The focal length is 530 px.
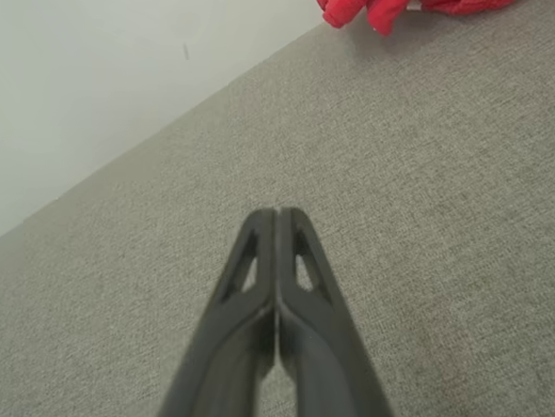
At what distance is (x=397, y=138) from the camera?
238 millimetres

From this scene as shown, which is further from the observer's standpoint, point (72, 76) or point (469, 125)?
point (72, 76)

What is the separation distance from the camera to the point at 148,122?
60.5 cm

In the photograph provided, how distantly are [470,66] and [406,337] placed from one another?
0.138m

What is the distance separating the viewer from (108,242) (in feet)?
1.066

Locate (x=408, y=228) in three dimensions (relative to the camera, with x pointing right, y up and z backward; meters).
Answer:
(0.051, -0.008, -0.203)

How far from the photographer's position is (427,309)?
17.9 cm

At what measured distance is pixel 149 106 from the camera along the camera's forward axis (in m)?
0.592

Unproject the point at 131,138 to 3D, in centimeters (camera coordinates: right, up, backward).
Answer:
(-17.0, 8.2, -61.5)

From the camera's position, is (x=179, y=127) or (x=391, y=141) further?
(x=179, y=127)

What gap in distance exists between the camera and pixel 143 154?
396 mm

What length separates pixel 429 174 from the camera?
0.213m

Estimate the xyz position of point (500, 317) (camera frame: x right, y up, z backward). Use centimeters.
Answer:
(6.9, -3.4, -16.4)

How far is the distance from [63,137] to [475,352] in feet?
1.815

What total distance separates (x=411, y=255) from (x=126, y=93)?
467mm

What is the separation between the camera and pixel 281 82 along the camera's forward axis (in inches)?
13.76

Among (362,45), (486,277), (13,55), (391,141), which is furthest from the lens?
(13,55)

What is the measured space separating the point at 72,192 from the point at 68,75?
0.199m

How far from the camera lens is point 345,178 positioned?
0.790 feet

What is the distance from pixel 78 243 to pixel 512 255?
10.58 inches

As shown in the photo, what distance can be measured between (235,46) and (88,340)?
38.1 cm

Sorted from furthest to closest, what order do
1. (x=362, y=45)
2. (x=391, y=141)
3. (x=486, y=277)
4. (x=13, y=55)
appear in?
1. (x=13, y=55)
2. (x=362, y=45)
3. (x=391, y=141)
4. (x=486, y=277)

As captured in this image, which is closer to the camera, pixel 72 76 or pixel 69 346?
pixel 69 346
